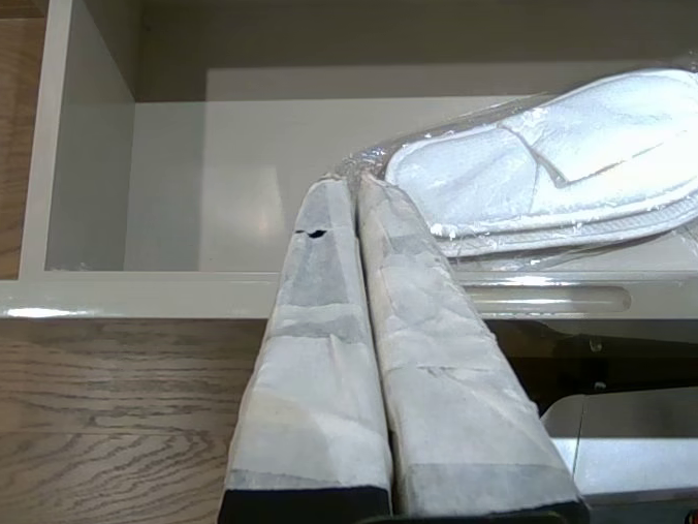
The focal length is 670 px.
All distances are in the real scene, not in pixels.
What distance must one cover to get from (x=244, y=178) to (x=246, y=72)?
9.6cm

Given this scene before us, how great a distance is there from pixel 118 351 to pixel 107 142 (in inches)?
18.93

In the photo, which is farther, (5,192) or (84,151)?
(5,192)

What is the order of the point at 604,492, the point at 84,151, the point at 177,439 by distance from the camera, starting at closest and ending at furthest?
the point at 84,151 → the point at 604,492 → the point at 177,439

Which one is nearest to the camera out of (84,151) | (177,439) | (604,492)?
(84,151)

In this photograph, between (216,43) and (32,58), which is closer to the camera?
(216,43)

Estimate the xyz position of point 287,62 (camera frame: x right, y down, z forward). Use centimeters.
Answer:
(-5.4, -17.2, 57.5)

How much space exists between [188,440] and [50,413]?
0.192 metres

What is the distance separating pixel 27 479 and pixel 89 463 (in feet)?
0.278

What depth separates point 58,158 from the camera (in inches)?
15.60

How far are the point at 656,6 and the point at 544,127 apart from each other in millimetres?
170

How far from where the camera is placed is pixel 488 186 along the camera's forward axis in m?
0.523

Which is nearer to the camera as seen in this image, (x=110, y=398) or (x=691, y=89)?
(x=691, y=89)

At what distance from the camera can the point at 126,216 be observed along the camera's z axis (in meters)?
0.546

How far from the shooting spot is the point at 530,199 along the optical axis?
0.521 meters

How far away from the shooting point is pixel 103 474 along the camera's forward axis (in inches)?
34.29

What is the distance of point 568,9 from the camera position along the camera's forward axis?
59.0 cm

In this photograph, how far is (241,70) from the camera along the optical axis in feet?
1.881

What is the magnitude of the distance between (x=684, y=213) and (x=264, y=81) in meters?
0.349

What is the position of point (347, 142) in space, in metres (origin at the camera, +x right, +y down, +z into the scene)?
(-0.002, -0.100, 0.563)

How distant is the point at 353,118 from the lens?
567 millimetres

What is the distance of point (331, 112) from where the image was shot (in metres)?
0.568

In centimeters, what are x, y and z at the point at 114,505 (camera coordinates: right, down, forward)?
(-30.5, 31.6, 86.4)
